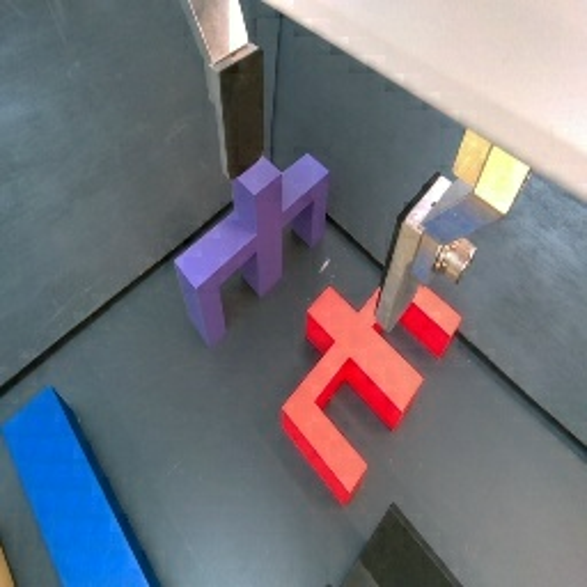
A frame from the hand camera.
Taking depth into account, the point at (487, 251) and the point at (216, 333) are 24.8 cm apart.
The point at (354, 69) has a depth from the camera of 38.1 cm.
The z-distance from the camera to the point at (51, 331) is 32.0 cm.
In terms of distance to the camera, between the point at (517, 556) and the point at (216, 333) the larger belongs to the point at (216, 333).
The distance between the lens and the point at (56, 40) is 31.2 cm.
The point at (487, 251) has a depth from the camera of 31.7 cm.
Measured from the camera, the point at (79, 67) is 32.2 cm away.
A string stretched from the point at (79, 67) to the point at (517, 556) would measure 46.5 cm.
